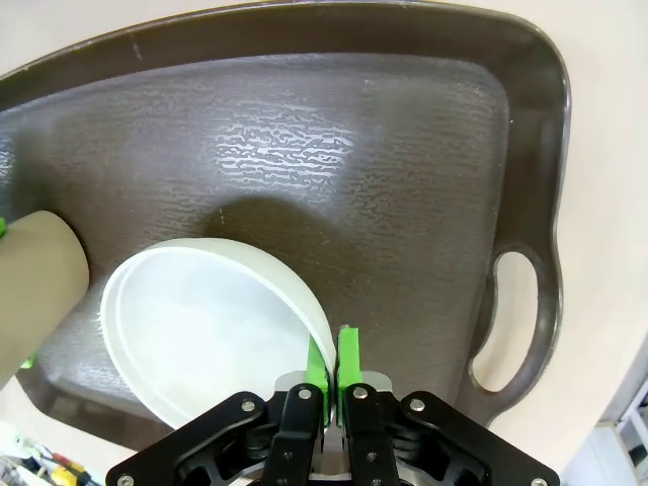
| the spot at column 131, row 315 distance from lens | 158 millimeters |
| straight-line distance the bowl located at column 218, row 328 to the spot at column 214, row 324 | 3 millimeters |
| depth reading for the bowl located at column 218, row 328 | 171 millimeters |
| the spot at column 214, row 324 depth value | 170 millimeters |
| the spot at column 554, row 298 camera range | 141 millimeters |
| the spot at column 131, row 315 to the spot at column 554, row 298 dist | 196 millimeters |
